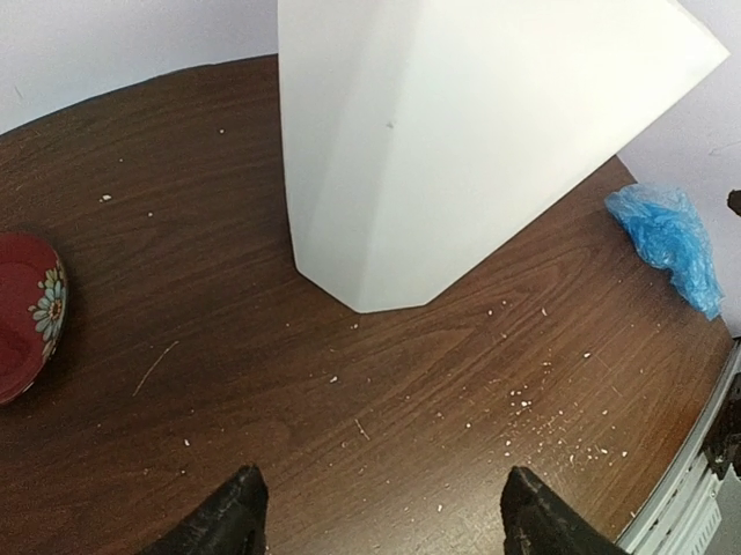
Tell me the distance from the viewpoint to the red patterned bowl seen at (x=39, y=318). Round it. Reply in plain English. -> It's about 0.23 meters away.
In this wrist-cam shot, is the red patterned bowl seen at (x=39, y=318) on the left or the right side of the fingers? Reply in plain English. -> I'd say left.
